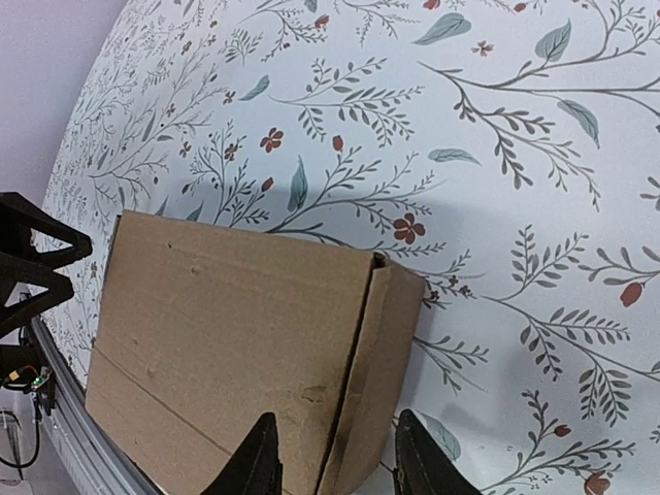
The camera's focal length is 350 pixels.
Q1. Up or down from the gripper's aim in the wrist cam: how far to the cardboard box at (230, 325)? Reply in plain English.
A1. Offset is 0.4 centimetres up.

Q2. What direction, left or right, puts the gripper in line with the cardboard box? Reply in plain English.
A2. Left, judging by the image.

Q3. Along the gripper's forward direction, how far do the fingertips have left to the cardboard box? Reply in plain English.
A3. Still 4.4 centimetres.

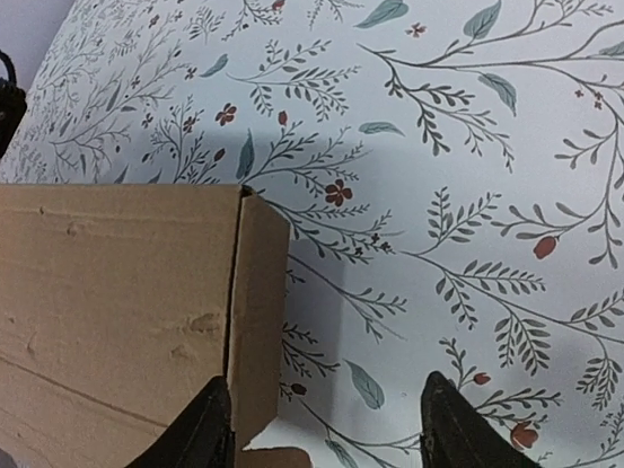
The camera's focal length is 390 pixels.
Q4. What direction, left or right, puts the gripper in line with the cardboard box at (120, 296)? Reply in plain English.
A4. Left, judging by the image.

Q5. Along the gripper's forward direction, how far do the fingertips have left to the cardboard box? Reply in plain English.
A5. Still 4.0 centimetres.

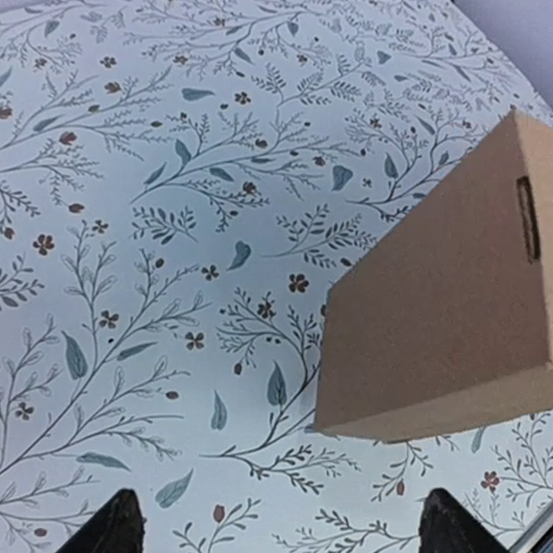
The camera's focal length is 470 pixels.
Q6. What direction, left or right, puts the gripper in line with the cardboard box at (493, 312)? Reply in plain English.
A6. Right, judging by the image.

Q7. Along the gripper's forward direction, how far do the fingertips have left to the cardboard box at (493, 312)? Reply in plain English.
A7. Still 6.1 centimetres.

